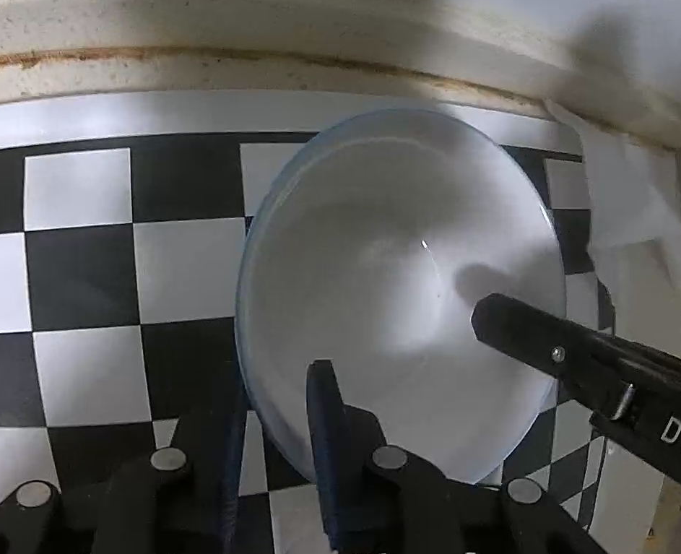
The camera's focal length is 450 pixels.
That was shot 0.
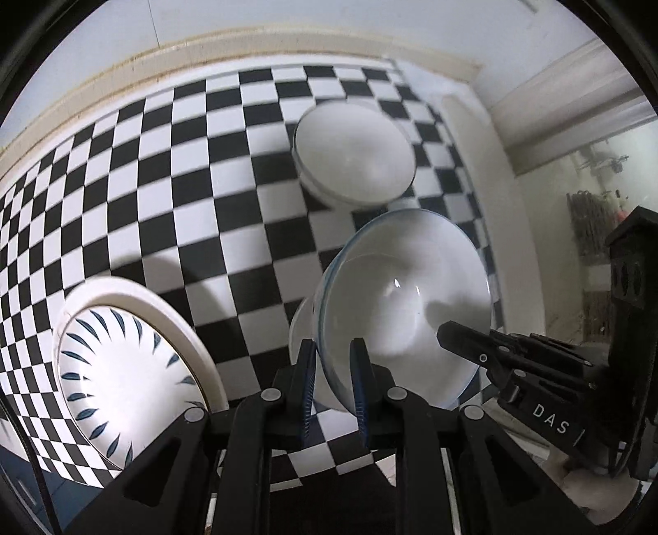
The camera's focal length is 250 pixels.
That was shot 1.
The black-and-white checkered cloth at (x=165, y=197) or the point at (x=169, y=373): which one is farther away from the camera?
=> The black-and-white checkered cloth at (x=165, y=197).
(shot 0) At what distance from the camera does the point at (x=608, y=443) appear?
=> 268 mm.
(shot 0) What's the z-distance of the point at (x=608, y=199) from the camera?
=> 239 mm.
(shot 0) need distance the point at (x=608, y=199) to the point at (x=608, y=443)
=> 174 mm.
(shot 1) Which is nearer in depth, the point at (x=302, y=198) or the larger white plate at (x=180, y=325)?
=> The larger white plate at (x=180, y=325).
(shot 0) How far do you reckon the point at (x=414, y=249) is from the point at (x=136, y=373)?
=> 115 mm.
